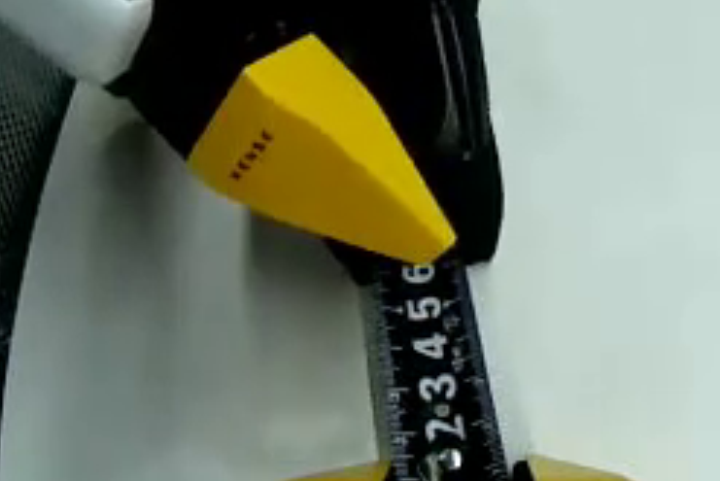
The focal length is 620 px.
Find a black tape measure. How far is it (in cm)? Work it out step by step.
Position in the image: (429, 383)
Opposite edges: (376, 410), (487, 386)
Apparent span = √((487 − 376)² + (410 − 386)²) = 114 px
True span ≈ 2.4 cm
Depth = focal length × true span ÷ apparent span = 620 × 2.4 ÷ 114 = 13.1 cm
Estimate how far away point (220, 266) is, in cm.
16.5
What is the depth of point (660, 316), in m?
0.141
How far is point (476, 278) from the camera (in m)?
0.154
